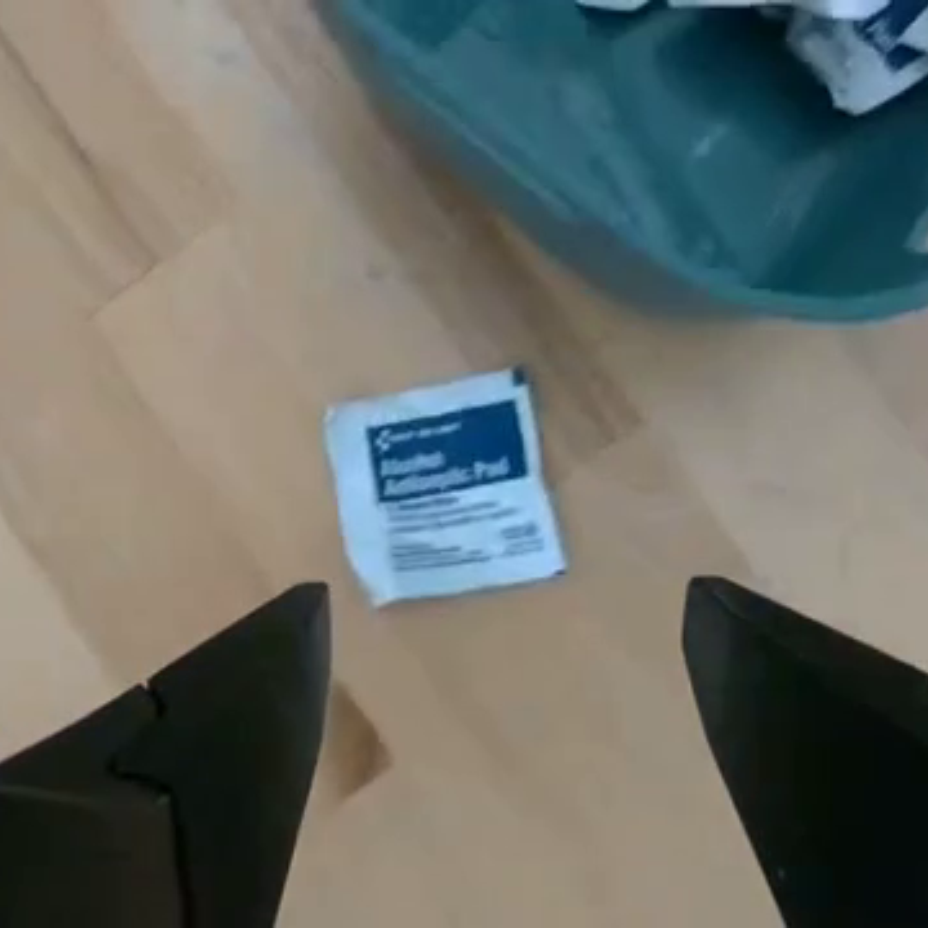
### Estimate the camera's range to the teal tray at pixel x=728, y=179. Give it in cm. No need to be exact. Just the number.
19

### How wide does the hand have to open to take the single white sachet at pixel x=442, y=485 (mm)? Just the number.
46

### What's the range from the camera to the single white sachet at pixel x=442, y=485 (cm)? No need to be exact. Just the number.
19

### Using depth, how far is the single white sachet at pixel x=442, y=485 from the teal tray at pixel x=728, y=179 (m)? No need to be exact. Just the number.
0.09

